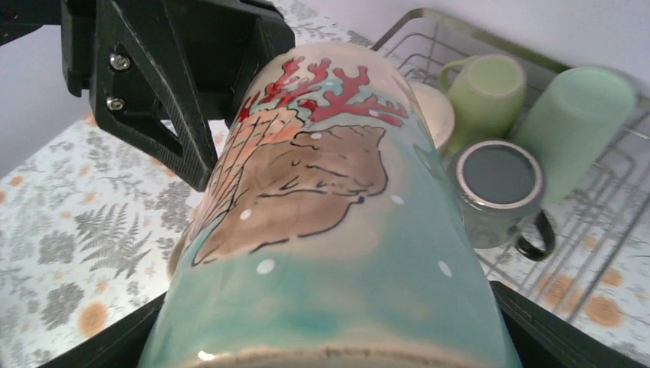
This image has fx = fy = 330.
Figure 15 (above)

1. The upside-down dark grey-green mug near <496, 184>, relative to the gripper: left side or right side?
Right.
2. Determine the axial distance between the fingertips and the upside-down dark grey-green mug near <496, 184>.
0.198 m.
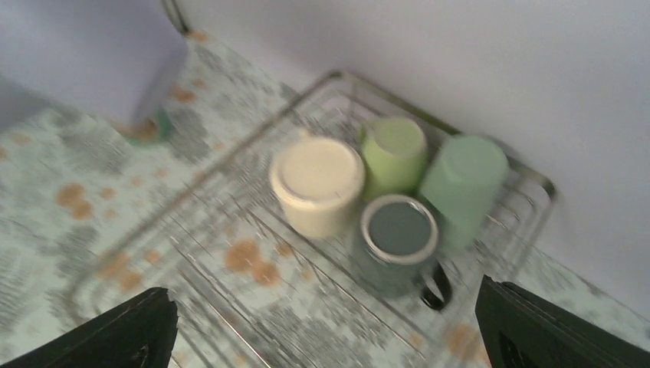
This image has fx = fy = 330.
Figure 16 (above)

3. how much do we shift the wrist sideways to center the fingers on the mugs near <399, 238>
Right 0.062 m.
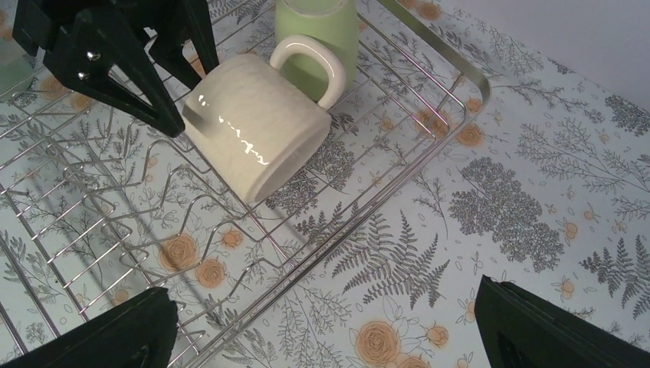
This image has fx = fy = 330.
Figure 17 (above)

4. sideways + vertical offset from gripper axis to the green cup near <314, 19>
Left 0.017 m and up 0.081 m.
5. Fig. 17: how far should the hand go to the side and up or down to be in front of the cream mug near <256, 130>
Left 0.056 m and up 0.007 m.
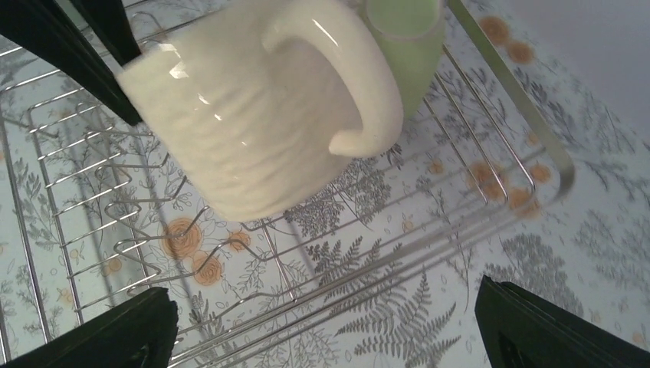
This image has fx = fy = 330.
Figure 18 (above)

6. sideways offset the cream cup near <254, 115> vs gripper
Left 0.031 m.
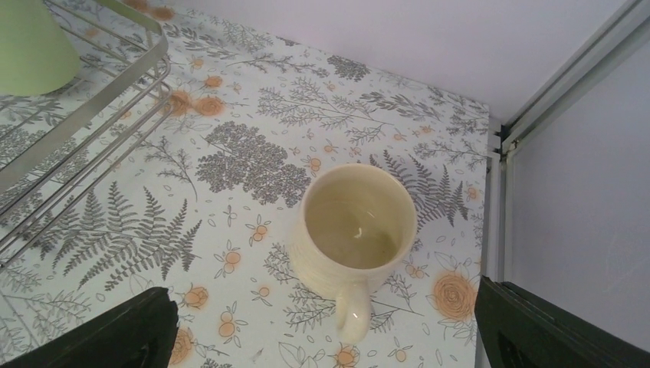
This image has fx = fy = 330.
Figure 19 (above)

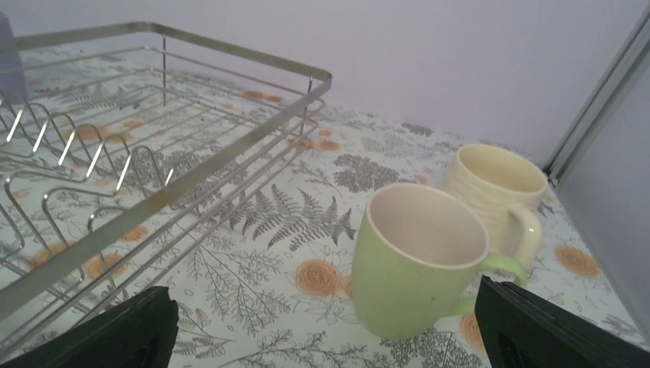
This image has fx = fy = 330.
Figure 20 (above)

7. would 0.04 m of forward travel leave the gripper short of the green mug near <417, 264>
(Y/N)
Y.
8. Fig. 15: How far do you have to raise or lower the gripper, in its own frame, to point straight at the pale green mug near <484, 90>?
Up 0.019 m.
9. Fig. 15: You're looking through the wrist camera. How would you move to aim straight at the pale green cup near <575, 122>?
Right 0.199 m and up 0.004 m.
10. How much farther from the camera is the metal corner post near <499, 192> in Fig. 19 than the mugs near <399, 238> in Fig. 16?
0.093 m.
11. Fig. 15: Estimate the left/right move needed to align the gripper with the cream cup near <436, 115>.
Right 0.103 m.
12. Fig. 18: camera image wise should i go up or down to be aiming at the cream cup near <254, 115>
Up.
